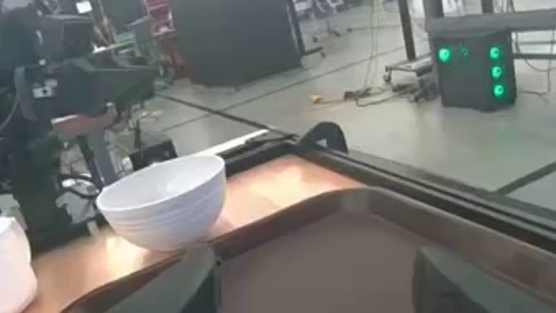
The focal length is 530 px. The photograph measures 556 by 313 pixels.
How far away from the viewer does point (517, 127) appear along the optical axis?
325.6cm

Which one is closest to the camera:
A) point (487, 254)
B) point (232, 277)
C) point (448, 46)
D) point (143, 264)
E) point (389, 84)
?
point (487, 254)

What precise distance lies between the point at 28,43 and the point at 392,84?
428.4 cm

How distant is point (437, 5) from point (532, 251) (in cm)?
426.9

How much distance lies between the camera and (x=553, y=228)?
409 mm

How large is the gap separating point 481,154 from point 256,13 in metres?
2.632

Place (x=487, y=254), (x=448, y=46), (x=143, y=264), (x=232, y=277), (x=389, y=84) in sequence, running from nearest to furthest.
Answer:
(x=487, y=254) → (x=232, y=277) → (x=143, y=264) → (x=448, y=46) → (x=389, y=84)

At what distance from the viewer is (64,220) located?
27.78 inches

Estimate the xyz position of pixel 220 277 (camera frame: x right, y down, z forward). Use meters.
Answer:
(-0.056, 0.117, 0.502)

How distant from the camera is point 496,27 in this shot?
3.534 m

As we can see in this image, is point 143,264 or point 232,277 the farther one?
point 143,264

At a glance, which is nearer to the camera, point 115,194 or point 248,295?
point 248,295

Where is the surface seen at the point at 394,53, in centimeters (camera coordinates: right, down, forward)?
(107.6, -95.3, 497.8)

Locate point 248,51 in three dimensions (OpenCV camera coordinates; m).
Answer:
(-0.279, -0.961, 4.932)

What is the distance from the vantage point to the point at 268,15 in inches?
192.14

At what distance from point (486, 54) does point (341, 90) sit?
1567 mm

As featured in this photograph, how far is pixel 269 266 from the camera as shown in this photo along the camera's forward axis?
0.498 m

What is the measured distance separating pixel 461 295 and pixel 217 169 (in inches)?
21.62

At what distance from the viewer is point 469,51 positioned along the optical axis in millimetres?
3600

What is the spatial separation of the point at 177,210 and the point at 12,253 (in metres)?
0.172

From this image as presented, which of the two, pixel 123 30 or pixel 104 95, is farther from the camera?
pixel 123 30

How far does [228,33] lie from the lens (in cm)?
490.3

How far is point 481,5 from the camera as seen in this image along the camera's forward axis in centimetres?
412.7
